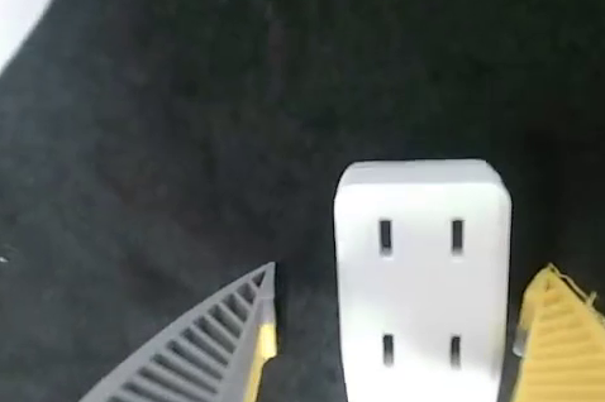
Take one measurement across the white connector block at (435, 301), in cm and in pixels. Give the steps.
True span ≈ 3.1 cm
Edges: (339, 301), (506, 301)
Apparent span = 506 - 339 = 167 px
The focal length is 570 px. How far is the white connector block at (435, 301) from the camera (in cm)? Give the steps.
Depth = focal length × true span / apparent span = 570 × 3.1 / 167 = 10.6 cm
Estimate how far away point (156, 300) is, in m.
0.14
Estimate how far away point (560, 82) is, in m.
0.11
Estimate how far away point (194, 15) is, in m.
0.12
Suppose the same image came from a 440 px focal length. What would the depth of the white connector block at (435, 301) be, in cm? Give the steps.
Depth = focal length × true span / apparent span = 440 × 3.1 / 167 = 8.2 cm
